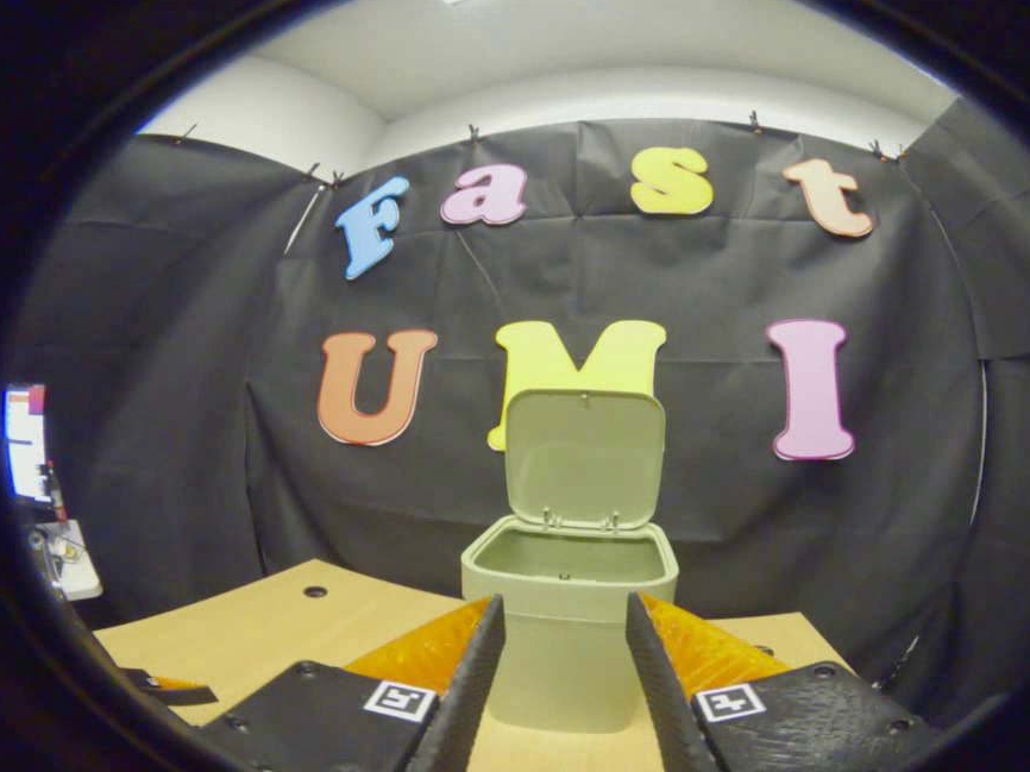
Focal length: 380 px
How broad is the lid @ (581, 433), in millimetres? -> ~199 millimetres
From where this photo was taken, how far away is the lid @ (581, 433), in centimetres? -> ~47 centimetres
